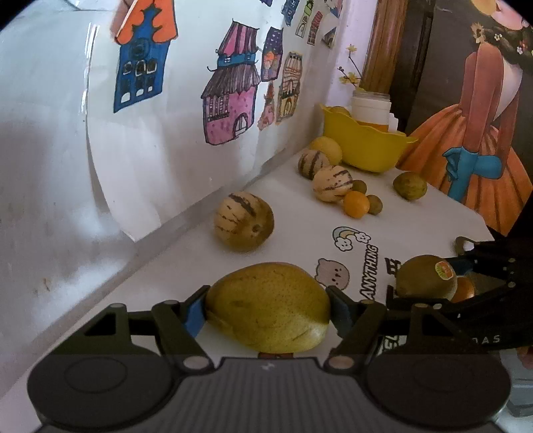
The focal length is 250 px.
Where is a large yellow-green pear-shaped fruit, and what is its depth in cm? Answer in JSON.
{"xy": [268, 306], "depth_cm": 11.7}
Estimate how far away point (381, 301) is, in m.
0.195
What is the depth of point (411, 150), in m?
0.708
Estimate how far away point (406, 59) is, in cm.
55.5
